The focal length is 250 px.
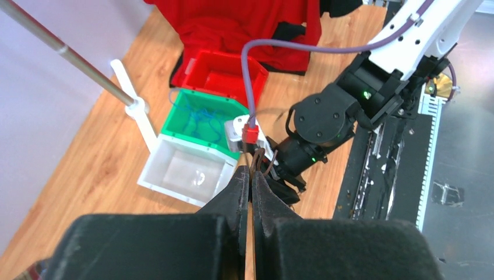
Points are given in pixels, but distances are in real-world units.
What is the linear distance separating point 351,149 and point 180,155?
1.331 feet

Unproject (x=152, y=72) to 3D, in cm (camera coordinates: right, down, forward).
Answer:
(-28.8, -20.4, 73.1)

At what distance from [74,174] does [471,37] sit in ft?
3.515

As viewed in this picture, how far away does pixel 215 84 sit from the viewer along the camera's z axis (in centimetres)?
68.2

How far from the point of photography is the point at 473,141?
1.762 ft

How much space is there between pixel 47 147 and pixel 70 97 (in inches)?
5.48

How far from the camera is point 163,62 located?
739 mm

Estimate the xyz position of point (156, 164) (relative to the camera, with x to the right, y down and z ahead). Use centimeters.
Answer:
(-21.5, 4.9, 56.8)

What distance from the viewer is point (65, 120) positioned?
65.3cm

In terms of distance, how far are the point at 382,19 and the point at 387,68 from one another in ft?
1.608

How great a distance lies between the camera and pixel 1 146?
1.763 ft

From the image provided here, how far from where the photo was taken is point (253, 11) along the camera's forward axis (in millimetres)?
576

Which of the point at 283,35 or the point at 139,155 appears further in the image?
the point at 139,155

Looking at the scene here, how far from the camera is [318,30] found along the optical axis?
54.2 centimetres

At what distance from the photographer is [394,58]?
30.2cm

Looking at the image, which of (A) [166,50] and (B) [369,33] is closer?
(B) [369,33]

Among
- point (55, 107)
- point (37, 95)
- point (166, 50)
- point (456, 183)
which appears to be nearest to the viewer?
point (456, 183)
